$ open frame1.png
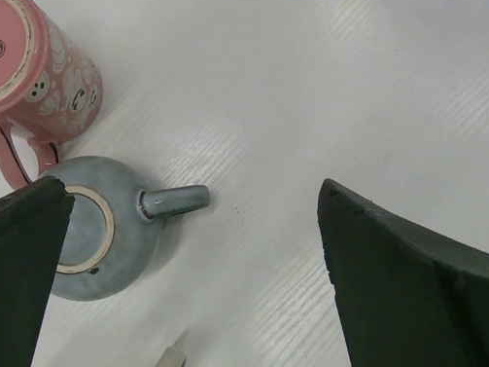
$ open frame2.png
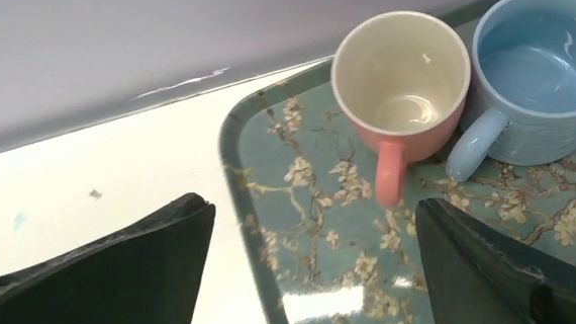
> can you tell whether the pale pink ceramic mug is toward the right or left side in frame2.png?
right
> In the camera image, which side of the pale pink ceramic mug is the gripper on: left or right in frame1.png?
right
